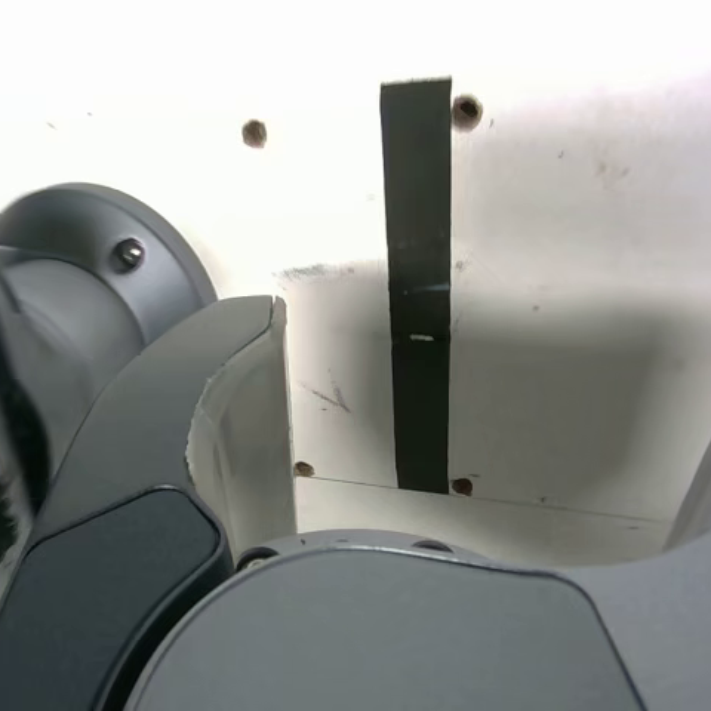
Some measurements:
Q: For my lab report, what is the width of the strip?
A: roughly 2.0 centimeters
